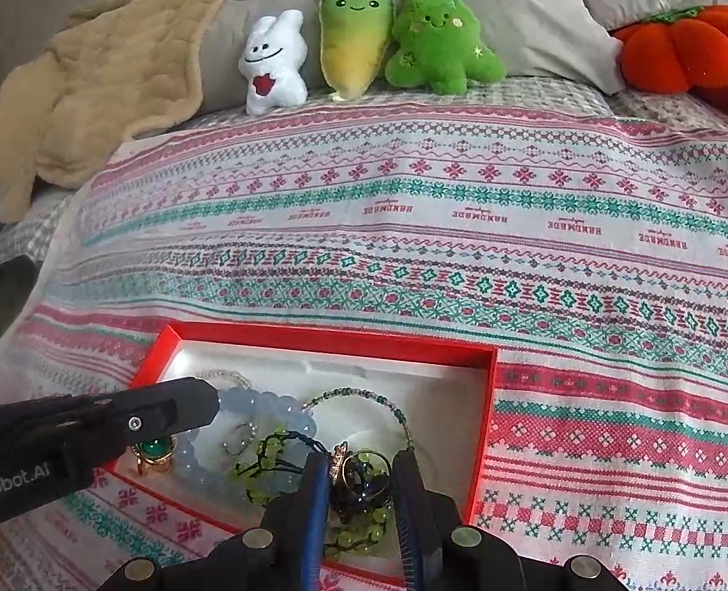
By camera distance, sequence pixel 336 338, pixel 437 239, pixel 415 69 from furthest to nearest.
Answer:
pixel 415 69 > pixel 437 239 > pixel 336 338

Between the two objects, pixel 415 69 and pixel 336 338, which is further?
pixel 415 69

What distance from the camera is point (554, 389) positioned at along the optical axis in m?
0.174

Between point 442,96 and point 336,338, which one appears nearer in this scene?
point 336,338

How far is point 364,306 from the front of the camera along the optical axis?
231mm

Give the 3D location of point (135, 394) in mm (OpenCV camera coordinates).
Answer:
(-83, 33, 121)

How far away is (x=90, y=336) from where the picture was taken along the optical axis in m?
0.288

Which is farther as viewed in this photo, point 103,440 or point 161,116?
point 161,116

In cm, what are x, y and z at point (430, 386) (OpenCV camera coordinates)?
(2.7, 3.7, 15.5)

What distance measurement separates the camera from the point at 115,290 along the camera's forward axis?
329mm

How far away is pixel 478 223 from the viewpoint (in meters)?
0.277

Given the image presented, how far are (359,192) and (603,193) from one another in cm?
19.9

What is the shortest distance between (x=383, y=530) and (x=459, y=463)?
37 mm

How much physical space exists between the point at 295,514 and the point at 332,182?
1.013ft

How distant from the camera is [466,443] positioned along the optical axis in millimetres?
134

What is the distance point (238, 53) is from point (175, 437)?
679mm

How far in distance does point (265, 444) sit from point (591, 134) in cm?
35.3

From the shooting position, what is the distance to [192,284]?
11.51 inches

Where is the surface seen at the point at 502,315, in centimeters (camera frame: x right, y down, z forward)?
(7.8, 1.0, 21.2)

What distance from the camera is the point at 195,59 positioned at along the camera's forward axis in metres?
0.608

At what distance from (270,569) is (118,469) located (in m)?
0.130

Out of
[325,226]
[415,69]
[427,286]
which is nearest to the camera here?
[427,286]

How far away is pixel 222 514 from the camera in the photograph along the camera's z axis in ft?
0.432
